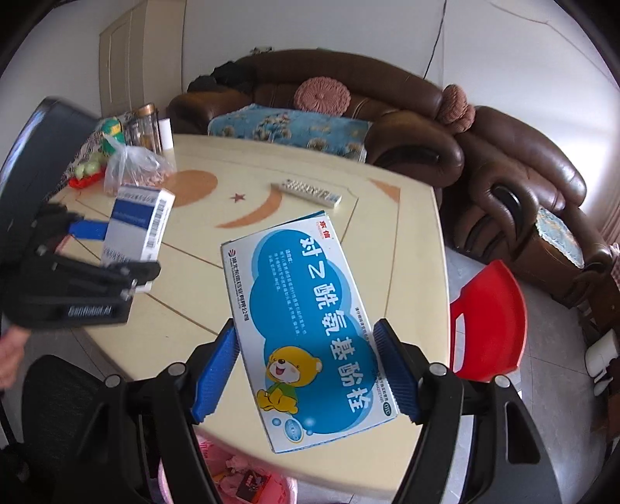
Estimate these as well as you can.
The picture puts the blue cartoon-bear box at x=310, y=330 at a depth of 4.0in.
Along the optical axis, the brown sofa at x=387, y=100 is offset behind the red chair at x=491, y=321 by 35.1in.
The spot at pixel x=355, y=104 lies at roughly 52.1in from the camera.
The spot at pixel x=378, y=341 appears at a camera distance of 3.9in.
